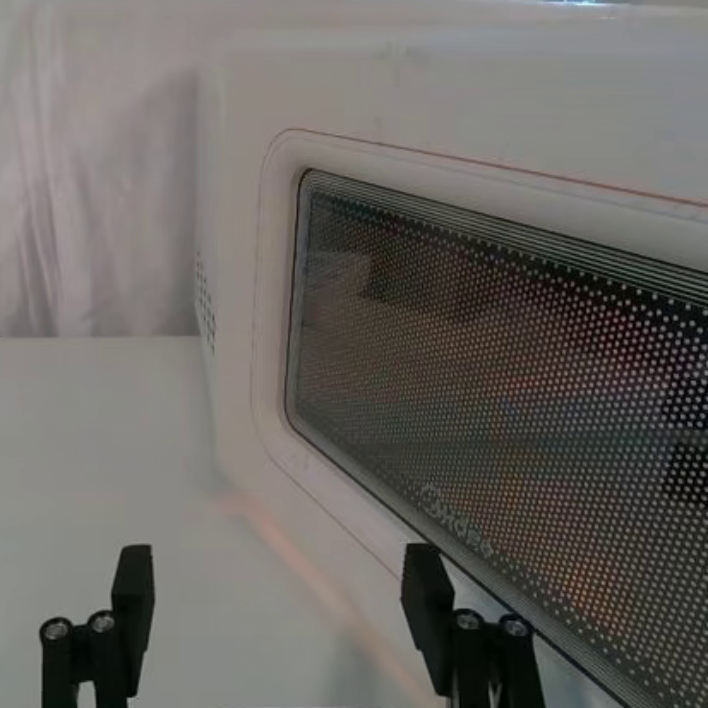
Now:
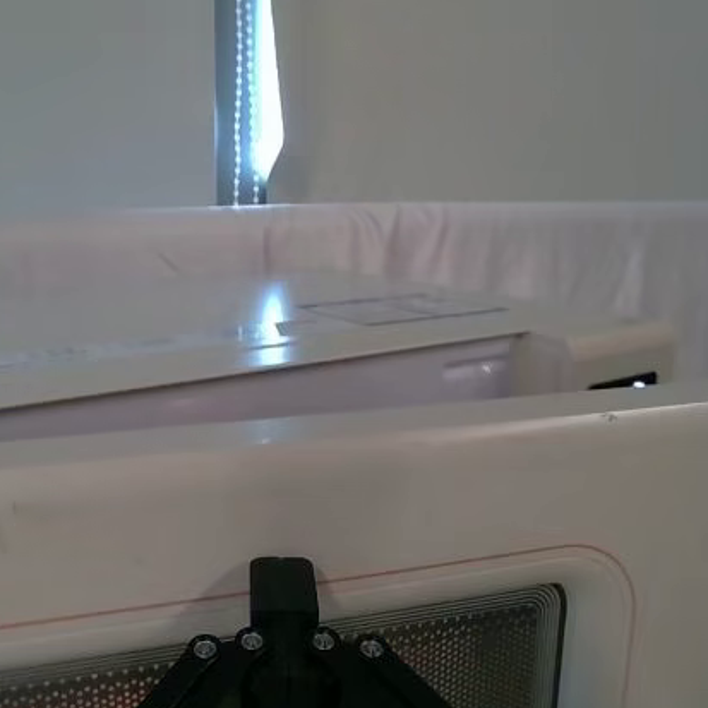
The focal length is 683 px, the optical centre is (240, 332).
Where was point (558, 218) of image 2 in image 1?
out of view
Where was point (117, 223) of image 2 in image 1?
[473, 8]
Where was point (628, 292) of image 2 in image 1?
out of view
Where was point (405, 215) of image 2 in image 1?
out of view
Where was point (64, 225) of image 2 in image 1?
[431, 5]
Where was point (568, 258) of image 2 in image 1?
out of view
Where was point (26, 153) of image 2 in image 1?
out of view
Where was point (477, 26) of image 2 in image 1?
out of view
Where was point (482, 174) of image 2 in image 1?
out of view
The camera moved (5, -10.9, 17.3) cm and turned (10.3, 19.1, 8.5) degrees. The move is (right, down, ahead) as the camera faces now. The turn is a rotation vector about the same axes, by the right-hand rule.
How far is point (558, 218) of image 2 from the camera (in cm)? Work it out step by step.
Match in image 1: out of view, so can't triangulate
Depth by eye ≈ 75.4 cm
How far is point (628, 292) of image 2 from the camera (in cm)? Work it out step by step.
Match in image 1: out of view, so can't triangulate
Depth by eye ≈ 82.7 cm
